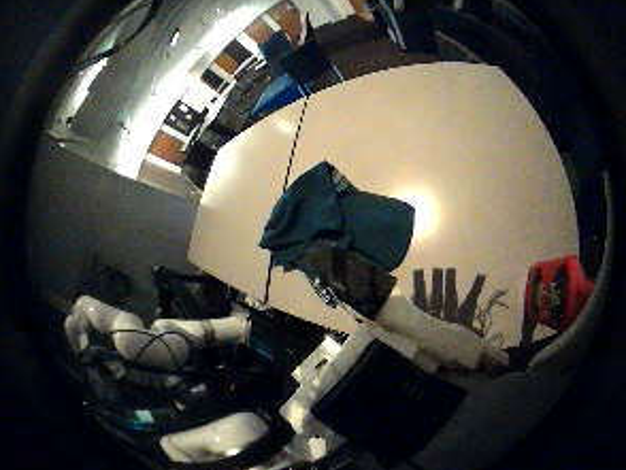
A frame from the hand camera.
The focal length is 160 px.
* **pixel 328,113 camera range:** 0.49 metres
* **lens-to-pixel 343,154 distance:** 0.41 metres
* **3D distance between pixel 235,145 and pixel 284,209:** 0.86 metres
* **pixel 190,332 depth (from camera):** 0.38 metres
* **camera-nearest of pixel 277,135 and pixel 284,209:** Pixel 284,209
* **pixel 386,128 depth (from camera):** 0.35 metres
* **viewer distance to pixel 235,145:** 0.90 metres
